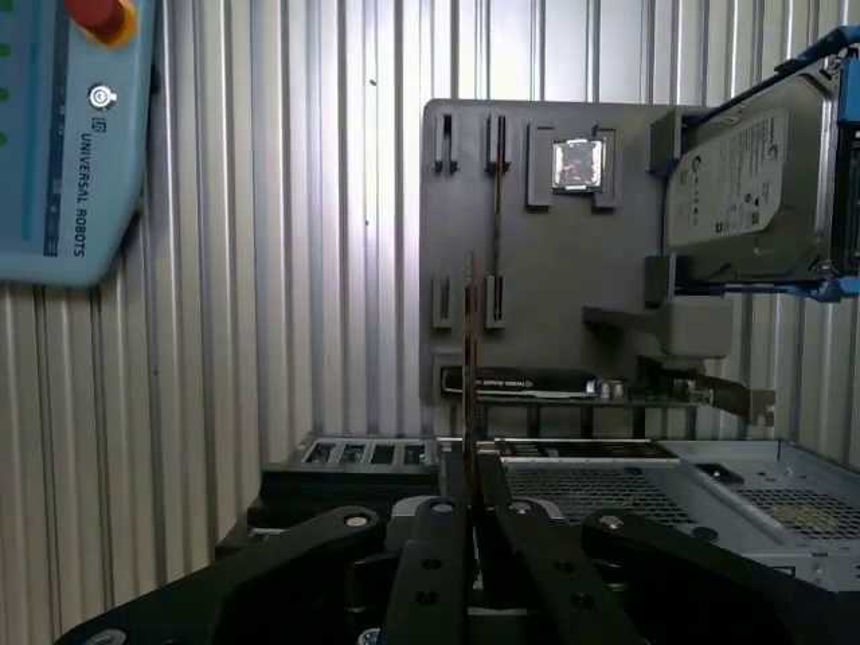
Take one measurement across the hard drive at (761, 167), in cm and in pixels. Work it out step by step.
Real span ≈ 9.9 cm
Opposite edges: (760, 92), (764, 282)
Apparent span = √((764 − 760)² + (282 − 92)²) = 190 px
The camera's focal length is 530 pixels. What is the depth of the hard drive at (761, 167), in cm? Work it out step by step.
Depth = focal length × real span ÷ apparent span = 530 × 9.9 ÷ 190 = 27.6 cm
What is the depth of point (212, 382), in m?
0.385
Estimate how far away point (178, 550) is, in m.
0.394
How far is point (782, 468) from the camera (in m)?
0.366
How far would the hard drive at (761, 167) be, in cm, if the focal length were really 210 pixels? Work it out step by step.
Depth = focal length × real span ÷ apparent span = 210 × 9.9 ÷ 190 = 10.9 cm
